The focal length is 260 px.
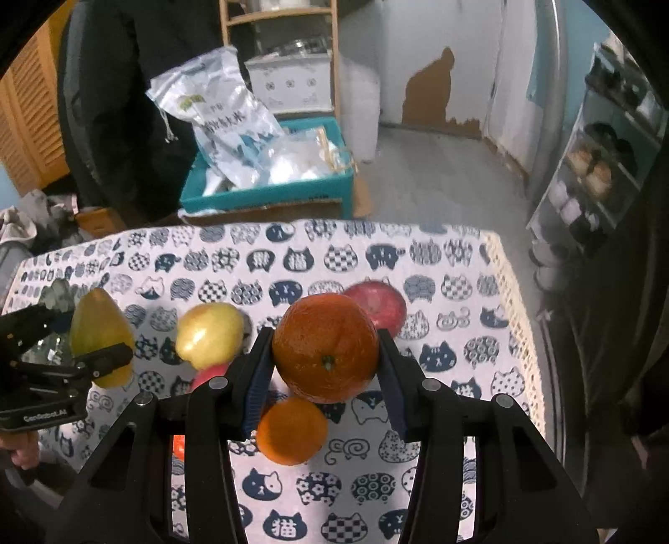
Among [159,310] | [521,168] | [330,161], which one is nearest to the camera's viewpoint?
[159,310]

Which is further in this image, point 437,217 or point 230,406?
point 437,217

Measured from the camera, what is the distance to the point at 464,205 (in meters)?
0.933

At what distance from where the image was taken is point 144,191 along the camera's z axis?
0.564 m

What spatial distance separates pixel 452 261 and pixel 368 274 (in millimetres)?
109

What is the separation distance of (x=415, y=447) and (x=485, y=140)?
178.8 cm

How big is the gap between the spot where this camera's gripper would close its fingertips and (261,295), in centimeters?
19.4

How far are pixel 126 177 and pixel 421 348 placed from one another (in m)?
0.730

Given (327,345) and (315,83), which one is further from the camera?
(315,83)

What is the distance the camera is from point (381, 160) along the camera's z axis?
111.9cm

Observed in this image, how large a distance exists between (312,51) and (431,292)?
71.8 cm

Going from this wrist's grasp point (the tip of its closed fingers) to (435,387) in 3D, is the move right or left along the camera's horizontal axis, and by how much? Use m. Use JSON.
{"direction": "right", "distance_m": 0.036}

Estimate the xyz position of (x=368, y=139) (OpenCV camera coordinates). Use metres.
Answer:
(0.196, -0.567, 0.999)

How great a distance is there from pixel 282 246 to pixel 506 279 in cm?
29.4

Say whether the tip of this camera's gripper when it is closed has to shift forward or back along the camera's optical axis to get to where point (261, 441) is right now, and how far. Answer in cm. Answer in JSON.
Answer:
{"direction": "forward", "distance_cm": 4.2}

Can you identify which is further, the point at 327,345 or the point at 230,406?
the point at 327,345

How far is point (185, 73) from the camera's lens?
1.195 feet

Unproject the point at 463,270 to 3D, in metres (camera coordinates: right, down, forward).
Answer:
(0.176, -0.001, 0.290)

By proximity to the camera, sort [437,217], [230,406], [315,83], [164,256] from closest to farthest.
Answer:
[230,406] < [164,256] < [315,83] < [437,217]

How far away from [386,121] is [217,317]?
1.533m

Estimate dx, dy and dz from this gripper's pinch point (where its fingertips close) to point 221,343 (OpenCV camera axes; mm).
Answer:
(-98, 32, 97)

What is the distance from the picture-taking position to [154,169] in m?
0.559

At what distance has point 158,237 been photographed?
0.345 metres

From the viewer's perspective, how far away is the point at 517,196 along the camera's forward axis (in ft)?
3.205

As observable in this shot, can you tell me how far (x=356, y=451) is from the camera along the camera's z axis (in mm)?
202

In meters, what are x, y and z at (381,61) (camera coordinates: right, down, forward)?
(0.315, -1.128, 1.026)

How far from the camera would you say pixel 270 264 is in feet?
1.063
